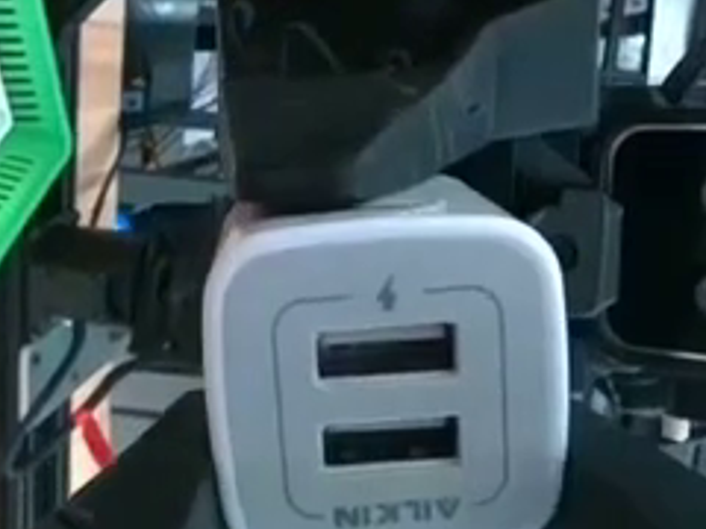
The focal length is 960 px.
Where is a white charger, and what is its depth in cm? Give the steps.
Position in the image: (386, 409)
Opposite edges: (206, 397), (568, 377)
Size in pixels = sqrt((568 - 206)**2 + (397 - 377)**2) = 363 px
Physical size ~ 3.2 cm
Depth = focal length * physical size / size in pixels = 960 * 3.2 / 363 = 8.5 cm
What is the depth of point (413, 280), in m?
0.082
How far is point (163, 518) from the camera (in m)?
0.075
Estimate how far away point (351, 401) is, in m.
0.085
